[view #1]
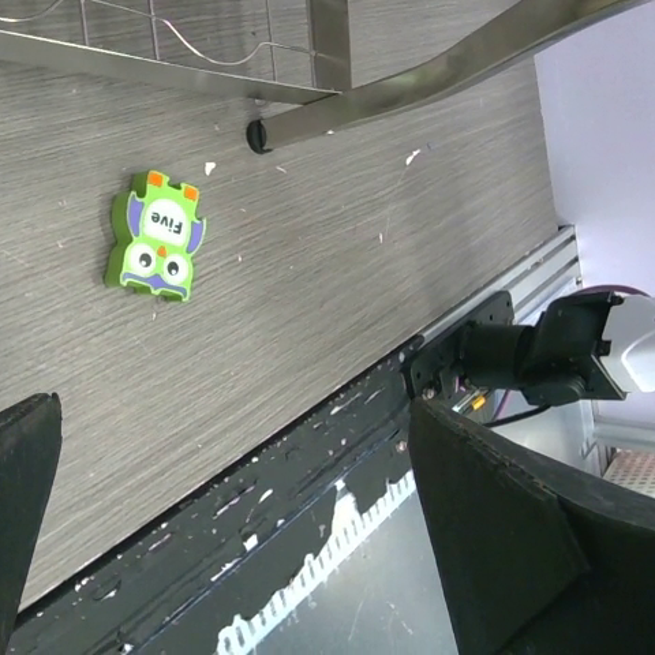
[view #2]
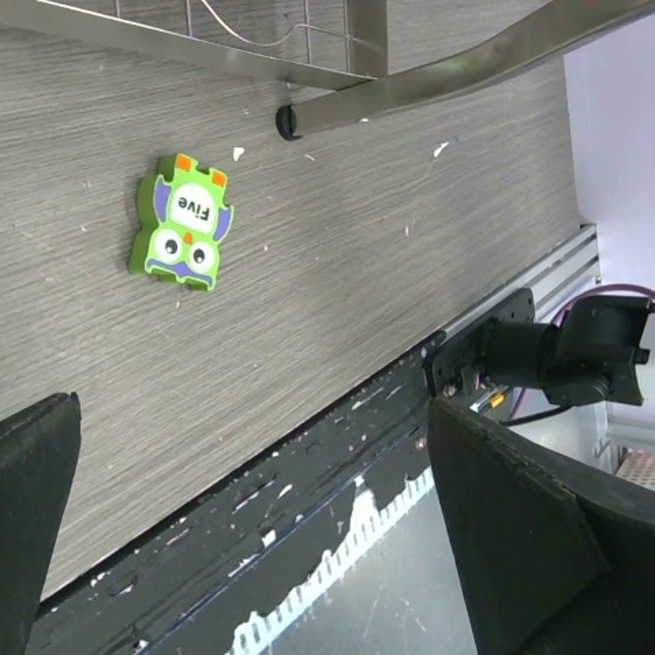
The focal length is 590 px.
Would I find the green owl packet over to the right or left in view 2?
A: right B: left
B
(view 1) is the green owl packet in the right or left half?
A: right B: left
B
